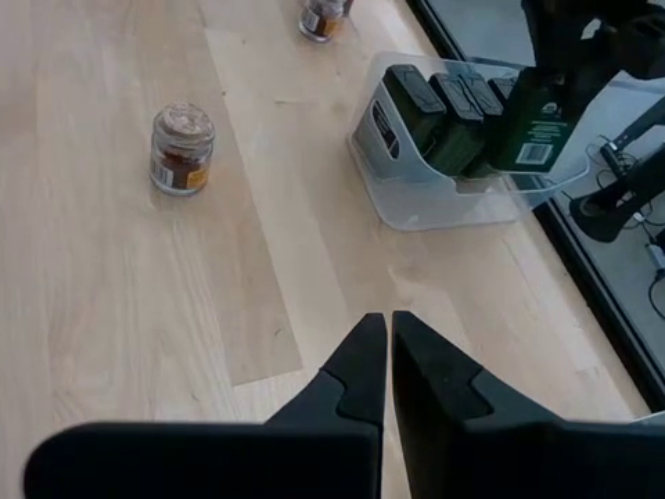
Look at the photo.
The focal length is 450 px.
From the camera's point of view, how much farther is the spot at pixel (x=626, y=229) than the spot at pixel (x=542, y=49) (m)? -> 1.85 metres.
